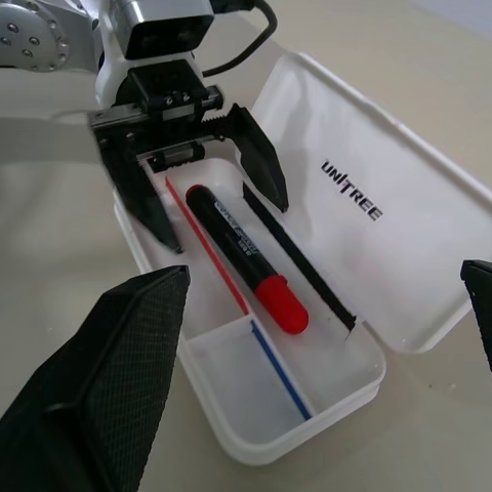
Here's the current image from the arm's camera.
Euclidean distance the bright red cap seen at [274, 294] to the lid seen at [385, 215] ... 8 cm
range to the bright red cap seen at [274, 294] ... 24 cm
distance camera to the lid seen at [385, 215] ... 23 cm
